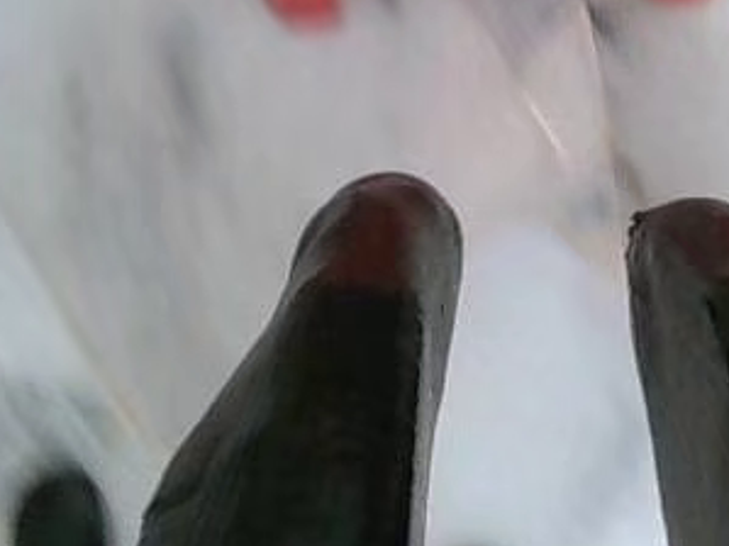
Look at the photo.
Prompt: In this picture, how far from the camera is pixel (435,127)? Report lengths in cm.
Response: 71.5

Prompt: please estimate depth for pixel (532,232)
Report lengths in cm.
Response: 69.5

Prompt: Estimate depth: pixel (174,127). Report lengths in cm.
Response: 74.9

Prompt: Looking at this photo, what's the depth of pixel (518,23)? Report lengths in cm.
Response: 71.2

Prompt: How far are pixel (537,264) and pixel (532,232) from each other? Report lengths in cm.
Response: 2.3

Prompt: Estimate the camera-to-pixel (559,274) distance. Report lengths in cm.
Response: 68.9

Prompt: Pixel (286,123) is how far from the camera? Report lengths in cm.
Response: 73.5

